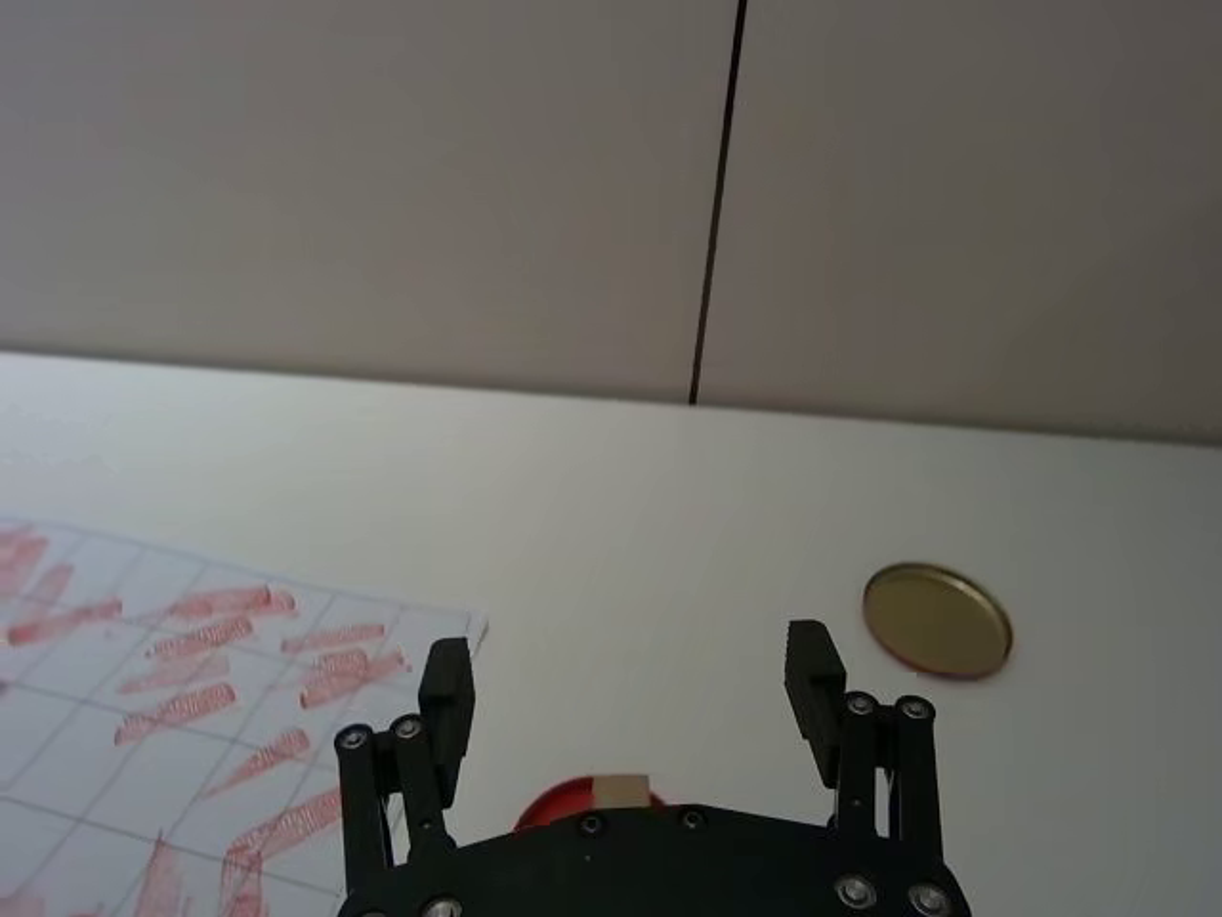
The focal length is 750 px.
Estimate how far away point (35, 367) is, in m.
0.462
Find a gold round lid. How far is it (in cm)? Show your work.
Pixel: (934, 616)
Edge pixels: (863, 602), (1013, 639)
Apparent span = √((1013 − 863)² + (639 − 602)²) = 154 px
Physical span ≈ 6.8 cm
Distance from the camera = focal length × physical span ÷ apparent span = 750 × 6.8 ÷ 154 = 33.1 cm
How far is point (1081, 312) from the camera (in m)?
0.425
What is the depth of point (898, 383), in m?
0.464
